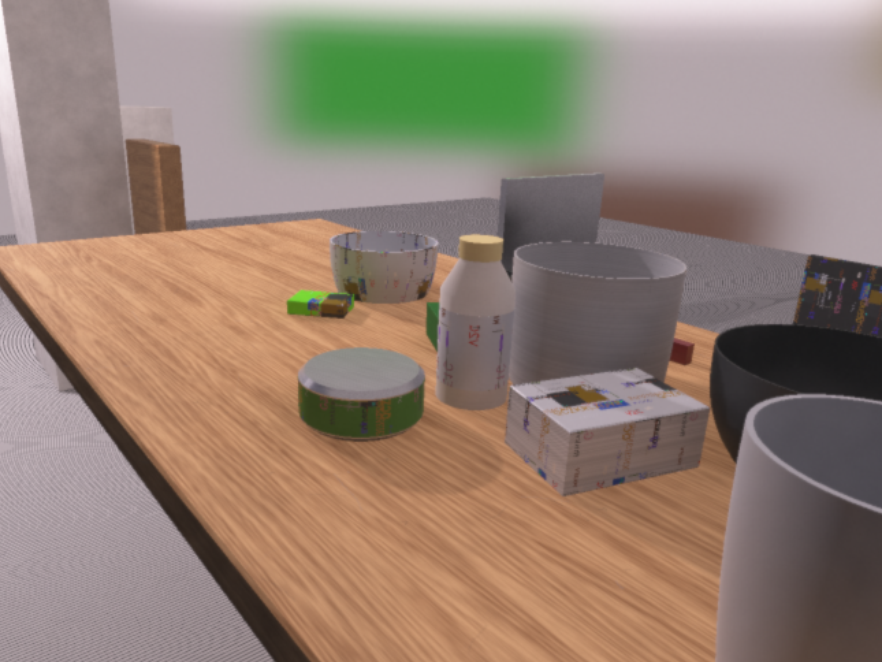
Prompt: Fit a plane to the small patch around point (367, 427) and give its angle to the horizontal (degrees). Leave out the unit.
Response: 90

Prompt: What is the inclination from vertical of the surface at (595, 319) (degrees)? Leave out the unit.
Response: 1

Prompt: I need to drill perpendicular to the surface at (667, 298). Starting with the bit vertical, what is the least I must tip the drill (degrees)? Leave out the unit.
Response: 89

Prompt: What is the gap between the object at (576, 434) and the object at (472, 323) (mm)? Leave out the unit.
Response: 48

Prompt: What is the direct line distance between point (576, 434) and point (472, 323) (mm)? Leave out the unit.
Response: 120

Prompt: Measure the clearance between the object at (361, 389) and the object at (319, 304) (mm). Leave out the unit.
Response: 171

